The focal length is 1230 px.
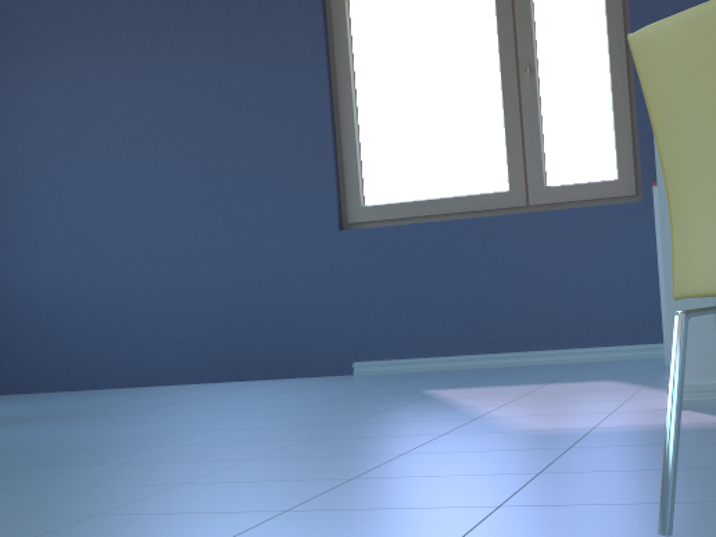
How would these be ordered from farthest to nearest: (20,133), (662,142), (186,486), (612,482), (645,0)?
(20,133)
(645,0)
(186,486)
(612,482)
(662,142)

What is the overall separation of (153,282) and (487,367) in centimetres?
182

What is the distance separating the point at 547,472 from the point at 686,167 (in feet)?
3.00

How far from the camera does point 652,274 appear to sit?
556 centimetres

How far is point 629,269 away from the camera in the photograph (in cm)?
559

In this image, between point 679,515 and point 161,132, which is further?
point 161,132

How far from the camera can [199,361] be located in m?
6.32

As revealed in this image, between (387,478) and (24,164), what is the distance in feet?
15.3

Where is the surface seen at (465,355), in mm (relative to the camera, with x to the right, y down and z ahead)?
(513, 417, 5842)

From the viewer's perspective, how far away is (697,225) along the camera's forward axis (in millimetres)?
1641

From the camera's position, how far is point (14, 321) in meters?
6.68

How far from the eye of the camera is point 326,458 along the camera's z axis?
287 cm

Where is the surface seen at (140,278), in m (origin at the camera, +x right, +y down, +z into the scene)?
(-1.13, 0.05, 6.42)

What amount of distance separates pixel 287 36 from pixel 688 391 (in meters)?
3.40

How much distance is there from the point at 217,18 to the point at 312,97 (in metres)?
0.66

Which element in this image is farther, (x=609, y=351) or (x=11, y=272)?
(x=11, y=272)

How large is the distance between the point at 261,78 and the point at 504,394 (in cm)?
260

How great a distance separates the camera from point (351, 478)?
8.27ft

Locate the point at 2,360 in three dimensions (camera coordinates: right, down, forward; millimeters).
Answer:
(-1932, 500, 6709)

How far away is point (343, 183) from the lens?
20.1 feet

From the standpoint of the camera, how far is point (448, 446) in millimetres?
2920

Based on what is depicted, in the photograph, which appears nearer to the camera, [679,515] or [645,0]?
[679,515]

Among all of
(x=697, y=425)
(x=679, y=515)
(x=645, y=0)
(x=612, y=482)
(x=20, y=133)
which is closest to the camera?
(x=679, y=515)
